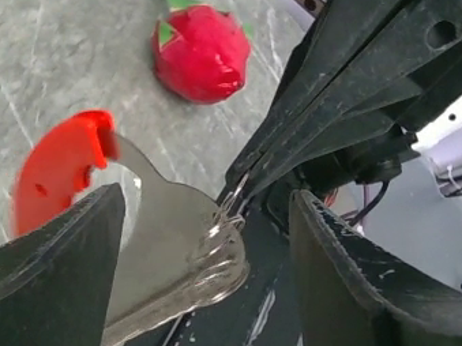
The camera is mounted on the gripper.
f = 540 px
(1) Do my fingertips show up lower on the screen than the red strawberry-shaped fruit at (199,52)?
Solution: yes
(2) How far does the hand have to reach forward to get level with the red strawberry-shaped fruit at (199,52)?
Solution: roughly 29.1 cm
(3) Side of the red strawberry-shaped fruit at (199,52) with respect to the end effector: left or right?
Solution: left
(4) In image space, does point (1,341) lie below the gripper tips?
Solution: yes
